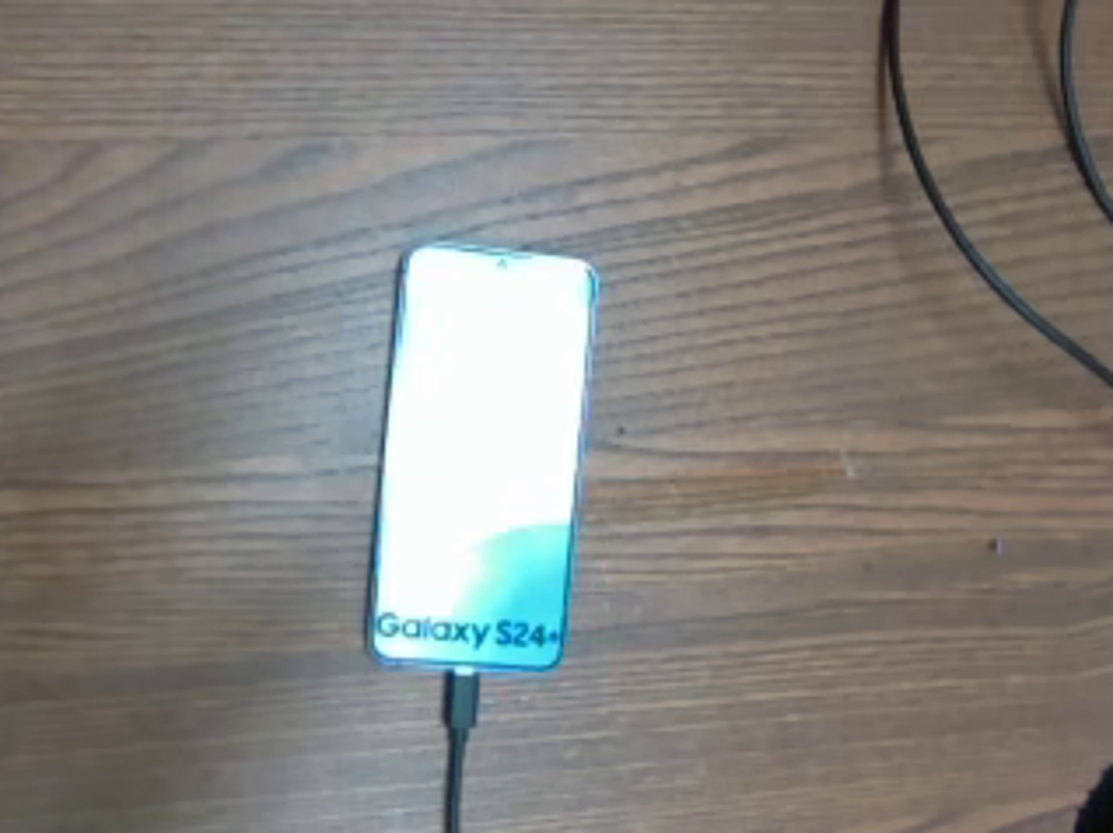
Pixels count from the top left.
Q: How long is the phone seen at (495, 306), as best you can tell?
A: 6.2 in.
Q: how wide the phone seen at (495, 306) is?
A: 3.0 in.
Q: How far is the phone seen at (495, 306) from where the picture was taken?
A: 17.1 in.
